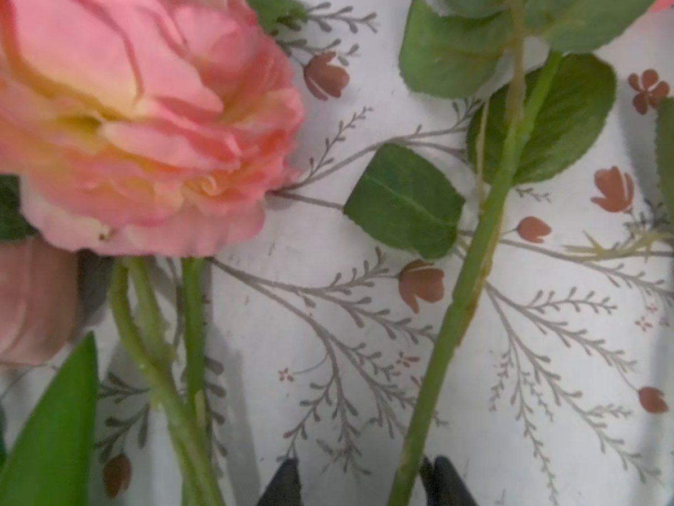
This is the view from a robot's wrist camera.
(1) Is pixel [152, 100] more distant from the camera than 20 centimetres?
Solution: Nope.
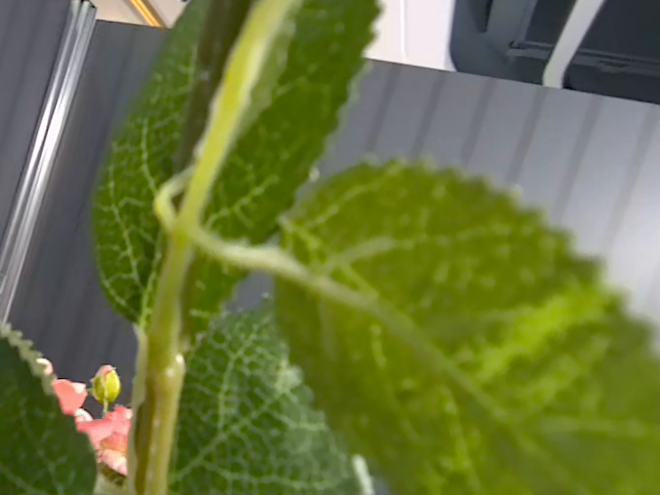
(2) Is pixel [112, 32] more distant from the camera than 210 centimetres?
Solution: Nope.
